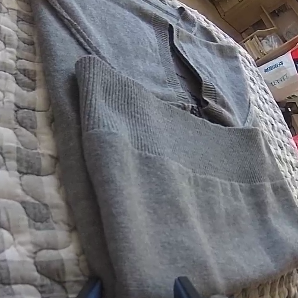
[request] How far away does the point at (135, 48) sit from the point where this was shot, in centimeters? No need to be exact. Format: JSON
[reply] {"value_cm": 30}
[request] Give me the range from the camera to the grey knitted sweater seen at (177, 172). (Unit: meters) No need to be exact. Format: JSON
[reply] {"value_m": 0.22}
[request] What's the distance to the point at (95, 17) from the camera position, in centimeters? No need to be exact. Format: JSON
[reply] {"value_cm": 28}
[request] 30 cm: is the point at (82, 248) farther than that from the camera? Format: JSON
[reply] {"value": false}
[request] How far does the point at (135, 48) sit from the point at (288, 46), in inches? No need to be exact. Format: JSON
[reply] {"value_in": 78}
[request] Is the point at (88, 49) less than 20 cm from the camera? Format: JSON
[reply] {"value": false}
